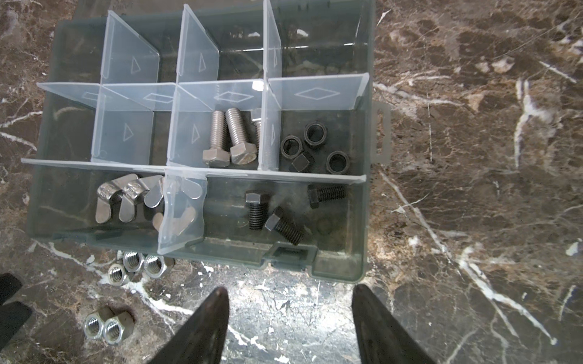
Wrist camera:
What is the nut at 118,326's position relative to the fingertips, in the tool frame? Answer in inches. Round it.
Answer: Left 7 inches, down 5 inches, forward 3 inches.
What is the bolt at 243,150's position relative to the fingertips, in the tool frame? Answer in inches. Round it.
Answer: Left 2 inches, up 1 inch, forward 4 inches.
